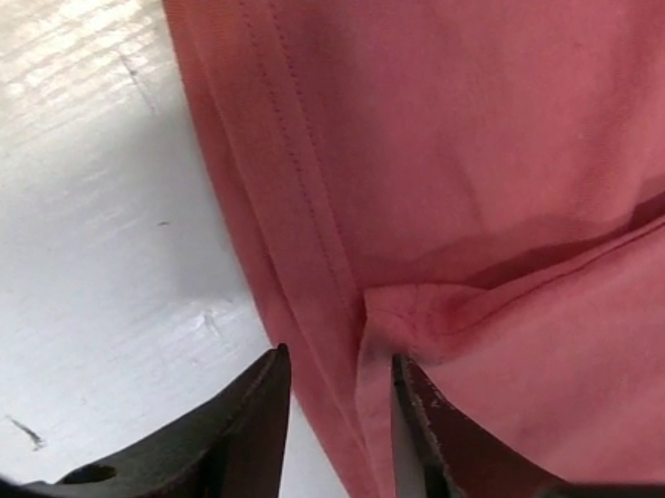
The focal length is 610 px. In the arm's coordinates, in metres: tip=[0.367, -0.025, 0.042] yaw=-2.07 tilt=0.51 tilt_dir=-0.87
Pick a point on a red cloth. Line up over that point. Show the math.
Red cloth: at (540, 157)
Where the gripper would land: (324, 316)
Gap right in the image ≈ 0.062 m
Gap up in the image ≈ 0.044 m
Image right, in the arm's axes = (cos(yaw), sin(yaw)) = (cos(-2.07), sin(-2.07)) = (-0.479, -0.878)
Image up, in the arm's axes = (-sin(yaw), cos(yaw)) = (0.878, -0.479)
Move = gap right · image right + gap up · image up = 0.062 · (-0.479, -0.878) + 0.044 · (0.878, -0.479) = (0.009, -0.076) m
New position = tip + move = (0.367, -0.025) + (0.009, -0.076) = (0.376, -0.101) m
Distance to move = √(0.009² + (-0.076)²) = 0.077 m
Lined up already (within 0.02 m)? 0.077 ≥ 0.02, so no
